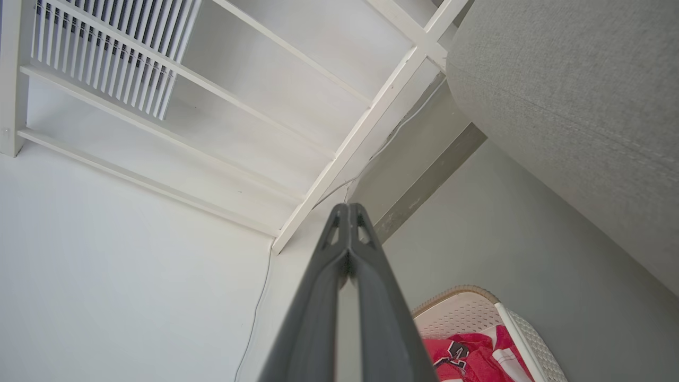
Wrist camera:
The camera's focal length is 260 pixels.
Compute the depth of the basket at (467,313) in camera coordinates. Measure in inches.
around 16.8 inches
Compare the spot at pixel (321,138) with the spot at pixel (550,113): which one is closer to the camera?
the spot at pixel (550,113)
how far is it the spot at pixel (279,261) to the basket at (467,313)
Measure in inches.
around 29.3 inches
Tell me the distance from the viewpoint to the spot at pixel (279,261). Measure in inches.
around 40.0 inches
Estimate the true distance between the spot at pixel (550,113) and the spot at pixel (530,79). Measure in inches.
around 1.6 inches
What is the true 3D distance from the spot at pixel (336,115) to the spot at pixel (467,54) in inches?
around 27.7 inches
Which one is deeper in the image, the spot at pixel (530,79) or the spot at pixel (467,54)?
the spot at pixel (467,54)
